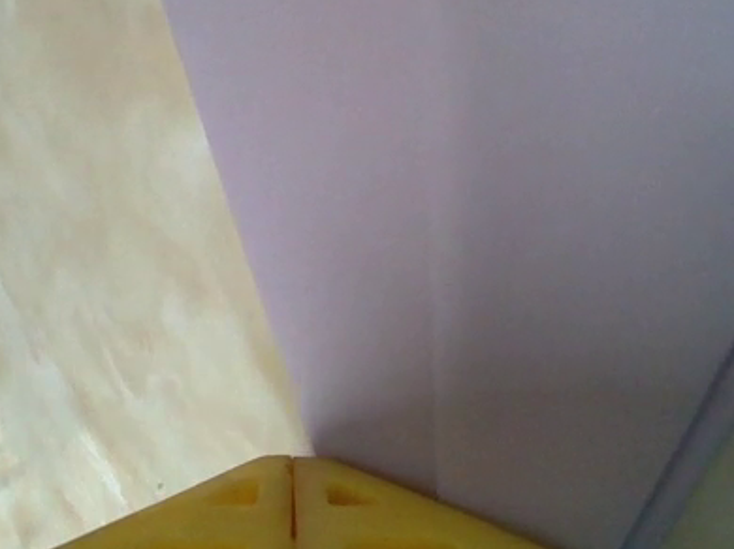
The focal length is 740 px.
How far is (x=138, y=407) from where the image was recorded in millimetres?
123

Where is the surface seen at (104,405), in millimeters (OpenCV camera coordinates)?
(-47, 24, 131)

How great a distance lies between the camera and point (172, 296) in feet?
0.36

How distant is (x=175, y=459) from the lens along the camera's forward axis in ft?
0.39

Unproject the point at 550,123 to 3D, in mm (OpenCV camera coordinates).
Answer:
(16, -13, 65)

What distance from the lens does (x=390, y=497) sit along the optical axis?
82mm

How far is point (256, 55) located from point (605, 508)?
0.197 feet

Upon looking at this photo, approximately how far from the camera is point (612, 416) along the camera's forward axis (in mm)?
68

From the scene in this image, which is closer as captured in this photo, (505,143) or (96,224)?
(505,143)

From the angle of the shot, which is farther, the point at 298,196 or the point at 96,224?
the point at 96,224

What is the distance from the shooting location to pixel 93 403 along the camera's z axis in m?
0.13

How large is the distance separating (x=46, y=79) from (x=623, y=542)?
0.11m

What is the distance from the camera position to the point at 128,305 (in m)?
0.12

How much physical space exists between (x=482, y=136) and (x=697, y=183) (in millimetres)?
19

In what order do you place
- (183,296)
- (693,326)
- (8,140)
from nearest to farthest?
(693,326) → (183,296) → (8,140)

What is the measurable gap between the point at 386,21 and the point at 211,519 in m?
0.05

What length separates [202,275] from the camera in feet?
0.34

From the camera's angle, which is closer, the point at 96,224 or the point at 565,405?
the point at 565,405

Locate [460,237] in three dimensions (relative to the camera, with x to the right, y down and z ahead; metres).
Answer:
(0.009, -0.004, 0.074)

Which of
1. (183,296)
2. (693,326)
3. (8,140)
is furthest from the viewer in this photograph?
(8,140)

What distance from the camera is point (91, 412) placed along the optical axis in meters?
0.14

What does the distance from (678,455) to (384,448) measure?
3.3 cm
